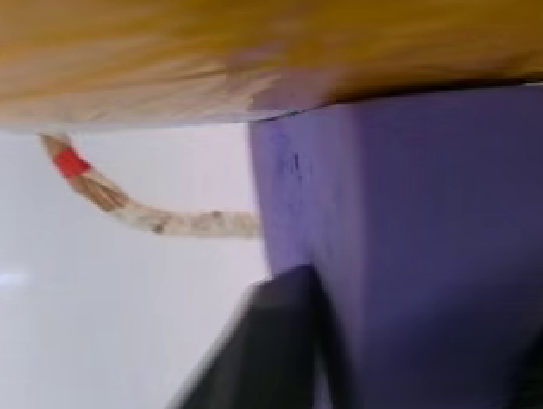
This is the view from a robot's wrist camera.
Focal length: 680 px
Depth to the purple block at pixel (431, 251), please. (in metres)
0.066

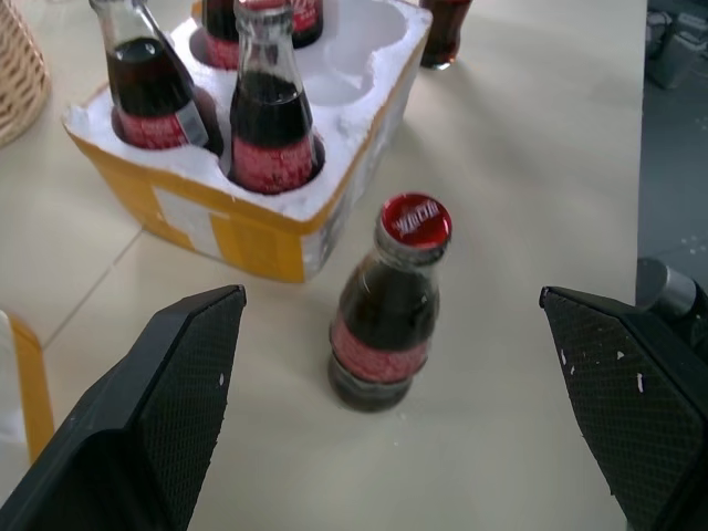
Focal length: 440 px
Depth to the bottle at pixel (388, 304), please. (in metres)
0.185

